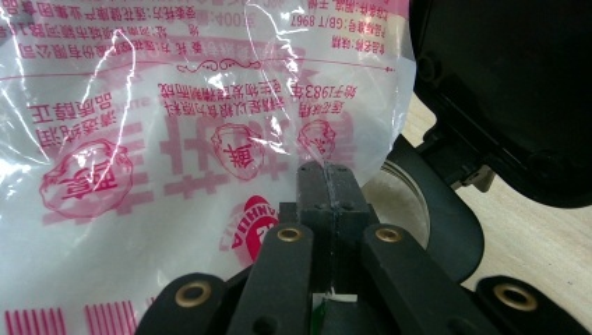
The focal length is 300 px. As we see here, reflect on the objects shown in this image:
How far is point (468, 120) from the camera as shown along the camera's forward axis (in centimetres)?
10.3

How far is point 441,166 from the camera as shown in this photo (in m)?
0.115

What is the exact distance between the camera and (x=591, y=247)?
0.147 m

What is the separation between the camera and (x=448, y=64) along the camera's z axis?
100 millimetres

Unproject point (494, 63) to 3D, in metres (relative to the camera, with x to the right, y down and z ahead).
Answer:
(0.055, -0.029, 0.083)

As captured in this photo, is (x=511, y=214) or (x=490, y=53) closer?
(x=490, y=53)

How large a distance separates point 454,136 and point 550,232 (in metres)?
0.097

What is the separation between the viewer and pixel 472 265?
0.095 m

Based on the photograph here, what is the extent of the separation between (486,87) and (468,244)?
0.050m

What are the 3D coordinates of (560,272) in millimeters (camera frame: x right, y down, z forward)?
(130, 52, 147)

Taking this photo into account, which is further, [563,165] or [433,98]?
[433,98]

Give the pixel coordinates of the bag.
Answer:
(175, 105)

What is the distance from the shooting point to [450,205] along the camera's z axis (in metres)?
0.105

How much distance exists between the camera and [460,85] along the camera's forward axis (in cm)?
10.0

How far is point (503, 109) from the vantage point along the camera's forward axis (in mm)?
88

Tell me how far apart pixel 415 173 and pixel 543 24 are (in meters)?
0.059

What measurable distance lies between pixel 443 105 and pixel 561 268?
11.2cm

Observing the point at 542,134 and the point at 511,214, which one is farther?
the point at 511,214
